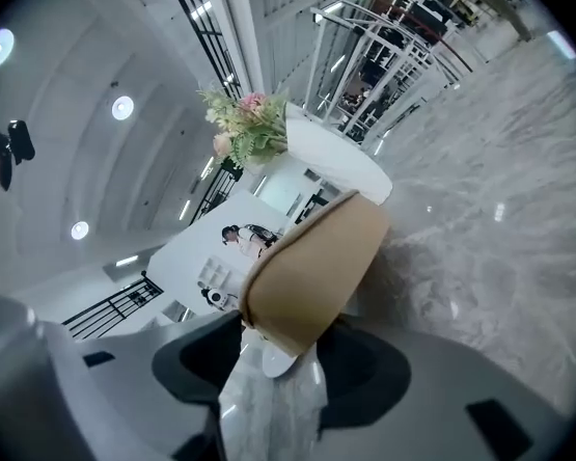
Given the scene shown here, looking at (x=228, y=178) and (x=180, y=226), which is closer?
(x=228, y=178)

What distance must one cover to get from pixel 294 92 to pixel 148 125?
14.600 ft

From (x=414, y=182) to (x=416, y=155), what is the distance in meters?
0.07

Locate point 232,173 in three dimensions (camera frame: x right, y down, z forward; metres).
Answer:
(-1.943, -2.035, 5.239)

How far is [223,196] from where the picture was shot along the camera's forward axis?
212.68 inches

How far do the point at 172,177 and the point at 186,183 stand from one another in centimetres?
93.5

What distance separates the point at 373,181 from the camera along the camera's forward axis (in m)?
0.21

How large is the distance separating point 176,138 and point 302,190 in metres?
5.21

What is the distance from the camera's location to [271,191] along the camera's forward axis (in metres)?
6.09

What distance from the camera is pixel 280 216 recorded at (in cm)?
376.8

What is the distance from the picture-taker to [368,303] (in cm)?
15.4

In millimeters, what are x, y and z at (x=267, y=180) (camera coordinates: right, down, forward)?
(-812, -2006, 6045)

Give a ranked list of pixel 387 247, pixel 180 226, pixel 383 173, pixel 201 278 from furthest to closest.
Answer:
pixel 180 226
pixel 201 278
pixel 383 173
pixel 387 247

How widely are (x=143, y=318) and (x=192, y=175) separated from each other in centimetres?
614.7

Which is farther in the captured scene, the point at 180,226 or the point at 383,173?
the point at 180,226

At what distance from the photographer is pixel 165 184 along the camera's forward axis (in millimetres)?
5213

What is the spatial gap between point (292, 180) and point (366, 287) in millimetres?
6337

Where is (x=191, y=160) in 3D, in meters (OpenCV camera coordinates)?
(-4.161, -3.100, 5.835)

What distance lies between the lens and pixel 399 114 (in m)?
1.55

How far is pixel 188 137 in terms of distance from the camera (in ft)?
16.22

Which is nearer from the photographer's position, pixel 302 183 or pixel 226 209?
pixel 226 209

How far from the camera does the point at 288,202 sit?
6.16m

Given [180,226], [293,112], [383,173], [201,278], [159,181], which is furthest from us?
[180,226]
